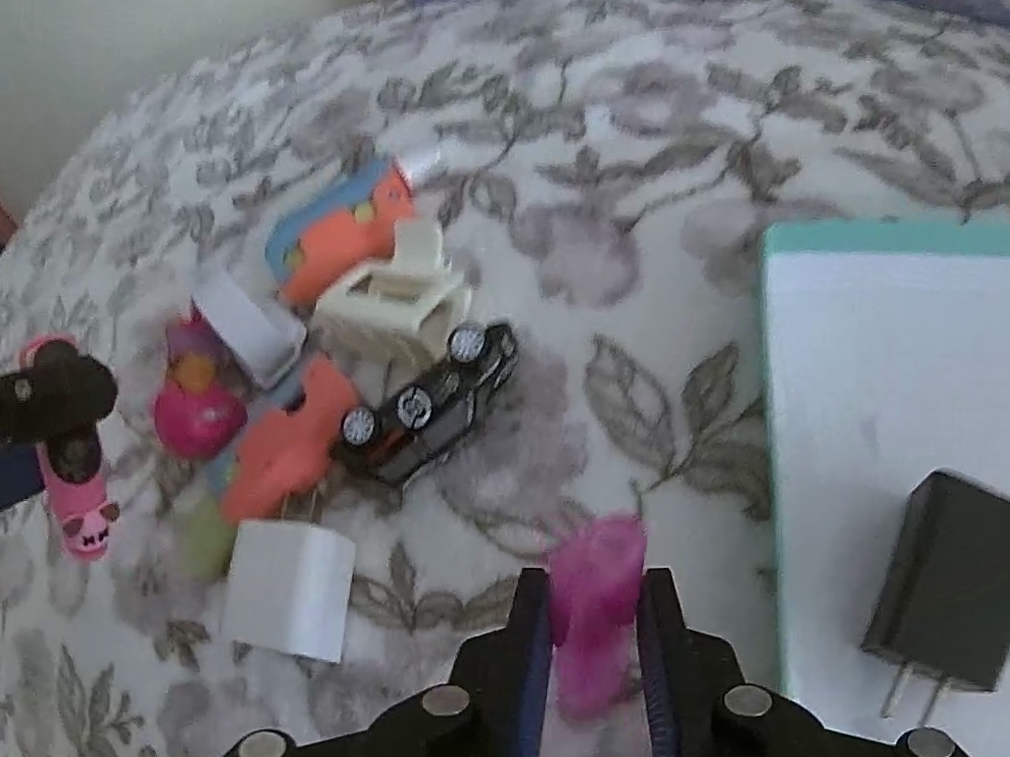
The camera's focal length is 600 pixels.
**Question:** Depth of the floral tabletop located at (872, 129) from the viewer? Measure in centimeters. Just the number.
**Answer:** 24.1

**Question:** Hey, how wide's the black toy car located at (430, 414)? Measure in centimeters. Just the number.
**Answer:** 2.6

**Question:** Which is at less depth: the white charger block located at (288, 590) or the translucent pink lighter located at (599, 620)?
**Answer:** translucent pink lighter

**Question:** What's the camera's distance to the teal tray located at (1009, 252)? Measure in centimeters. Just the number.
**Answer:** 17.8

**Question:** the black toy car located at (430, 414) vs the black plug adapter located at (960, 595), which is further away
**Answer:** black toy car

